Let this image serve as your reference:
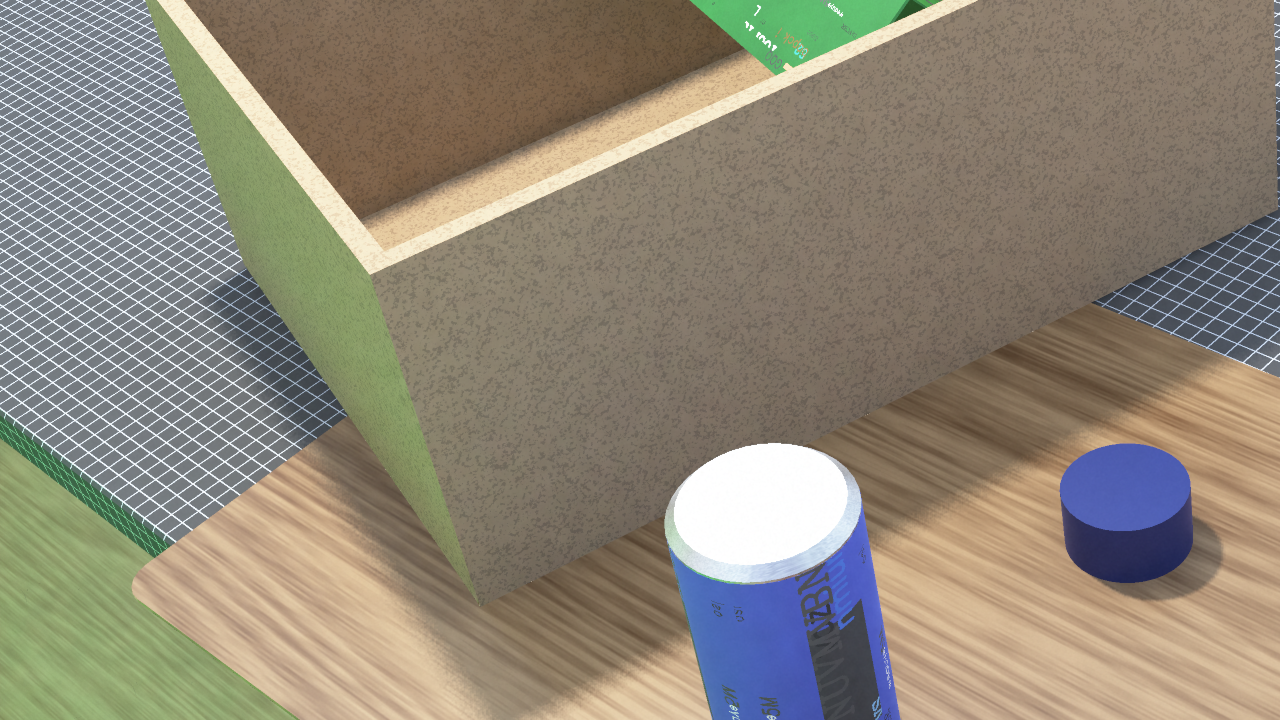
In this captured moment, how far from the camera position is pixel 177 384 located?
1072 millimetres

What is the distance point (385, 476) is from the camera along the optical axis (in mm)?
986

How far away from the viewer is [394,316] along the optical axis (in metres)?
0.821

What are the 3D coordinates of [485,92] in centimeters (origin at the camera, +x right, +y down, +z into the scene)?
(-7.8, -13.5, 113.8)

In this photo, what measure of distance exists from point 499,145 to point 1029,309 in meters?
0.316

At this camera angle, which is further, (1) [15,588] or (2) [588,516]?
(1) [15,588]

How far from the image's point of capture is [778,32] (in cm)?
93.2

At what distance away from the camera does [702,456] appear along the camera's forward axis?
36.45 inches

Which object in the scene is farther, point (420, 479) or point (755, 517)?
point (420, 479)

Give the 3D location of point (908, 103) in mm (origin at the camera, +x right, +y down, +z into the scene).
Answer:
(105, -100, 882)

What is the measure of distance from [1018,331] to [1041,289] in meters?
0.021

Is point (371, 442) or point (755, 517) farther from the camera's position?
point (371, 442)

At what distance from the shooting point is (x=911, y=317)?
0.941 meters

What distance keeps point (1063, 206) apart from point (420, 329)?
289 mm

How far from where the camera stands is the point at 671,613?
2.914 feet

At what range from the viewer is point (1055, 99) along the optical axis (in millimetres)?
916

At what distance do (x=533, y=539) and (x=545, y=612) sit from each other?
3.0 centimetres
